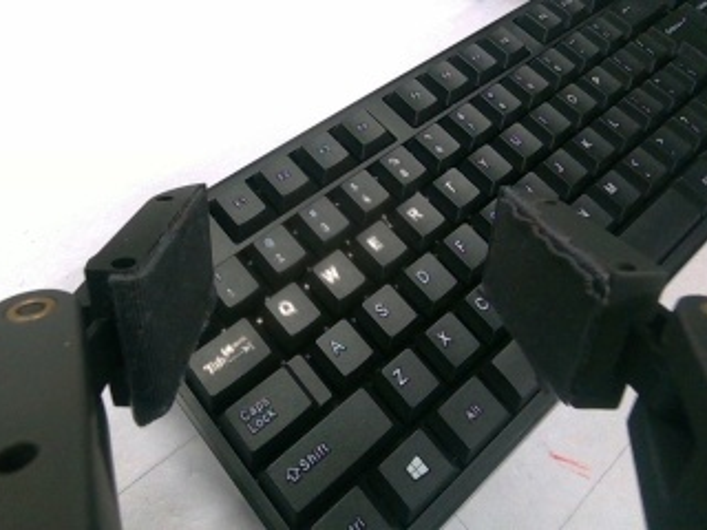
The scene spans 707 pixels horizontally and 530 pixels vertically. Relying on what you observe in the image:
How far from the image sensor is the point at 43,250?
0.534 ft

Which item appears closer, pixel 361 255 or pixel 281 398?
pixel 281 398

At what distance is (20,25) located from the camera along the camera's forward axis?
210 millimetres

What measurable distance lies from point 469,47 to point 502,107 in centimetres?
3.5

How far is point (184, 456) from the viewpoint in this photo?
14.1 centimetres

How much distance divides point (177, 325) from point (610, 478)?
0.481 ft

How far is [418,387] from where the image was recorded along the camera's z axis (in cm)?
14.3

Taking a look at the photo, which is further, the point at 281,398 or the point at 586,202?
the point at 586,202

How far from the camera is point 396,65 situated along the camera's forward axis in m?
0.233

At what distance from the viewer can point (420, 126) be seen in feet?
0.622

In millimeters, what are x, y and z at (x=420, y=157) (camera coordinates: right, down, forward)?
(25, -41, 184)

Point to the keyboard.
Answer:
(467, 188)

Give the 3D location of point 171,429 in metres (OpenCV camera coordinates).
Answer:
(-0.056, 0.051, 0.144)

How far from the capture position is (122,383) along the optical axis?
3.12 inches

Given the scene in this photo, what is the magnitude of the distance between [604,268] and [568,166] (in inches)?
4.82

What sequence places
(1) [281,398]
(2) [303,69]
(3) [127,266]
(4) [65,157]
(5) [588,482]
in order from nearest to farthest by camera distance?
(3) [127,266] < (1) [281,398] < (5) [588,482] < (4) [65,157] < (2) [303,69]

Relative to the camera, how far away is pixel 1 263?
0.519 ft
